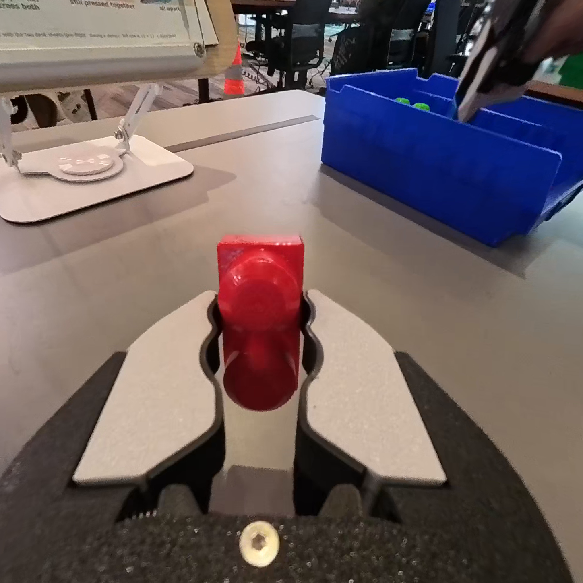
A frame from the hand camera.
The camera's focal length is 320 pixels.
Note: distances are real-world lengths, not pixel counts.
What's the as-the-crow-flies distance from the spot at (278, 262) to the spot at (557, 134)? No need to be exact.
Around 52 centimeters, point to point.
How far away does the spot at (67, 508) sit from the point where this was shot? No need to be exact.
That's 5 centimeters.
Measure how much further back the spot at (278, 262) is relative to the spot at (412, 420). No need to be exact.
It's 4 centimeters farther away.
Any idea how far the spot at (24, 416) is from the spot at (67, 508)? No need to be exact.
17 centimeters or so.
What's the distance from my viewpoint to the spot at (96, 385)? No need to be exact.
Close to 8 centimeters.
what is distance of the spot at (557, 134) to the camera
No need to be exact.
It's about 46 centimeters away.
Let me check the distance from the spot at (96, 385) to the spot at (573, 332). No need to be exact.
roughly 36 centimeters
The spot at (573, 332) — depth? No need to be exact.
Roughly 30 centimeters from the viewpoint.
